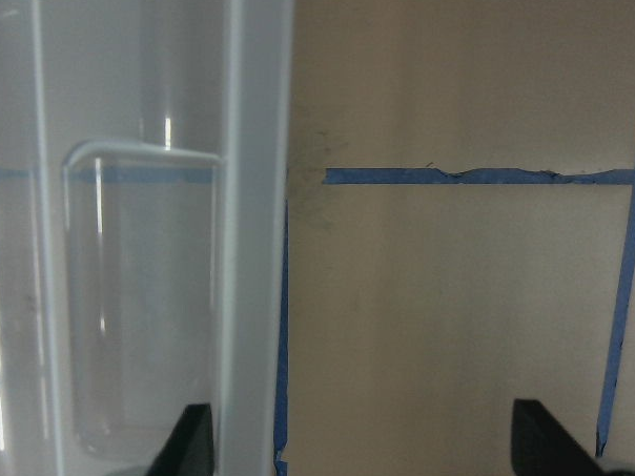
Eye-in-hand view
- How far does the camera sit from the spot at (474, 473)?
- 14 inches
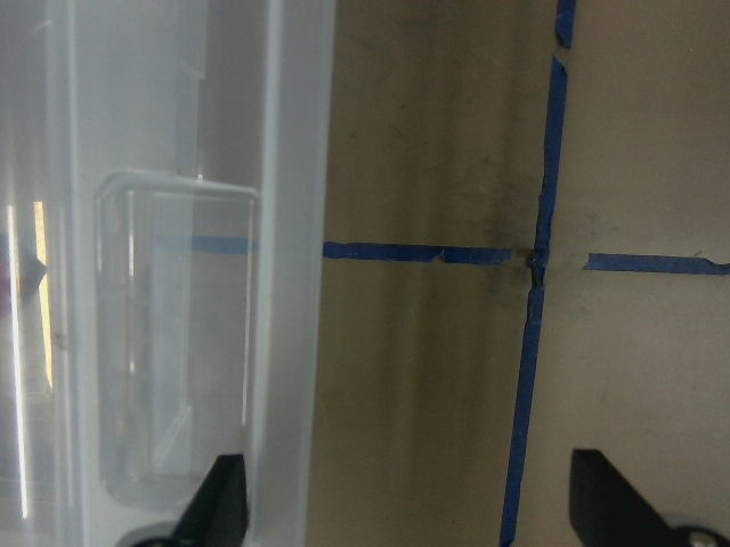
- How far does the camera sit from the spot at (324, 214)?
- 12 inches
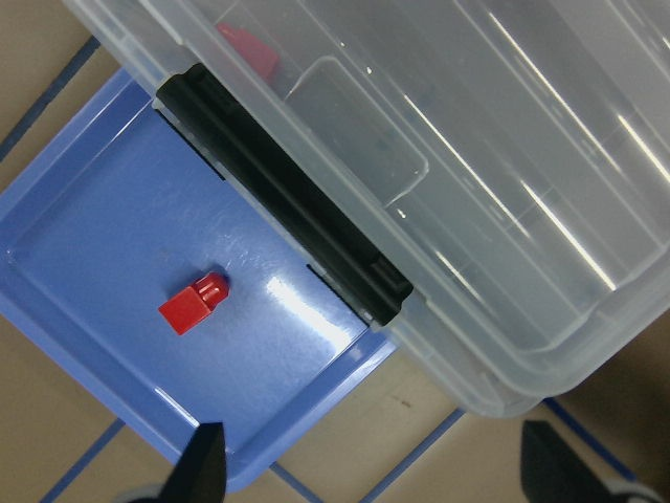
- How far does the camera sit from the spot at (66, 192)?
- 17 inches
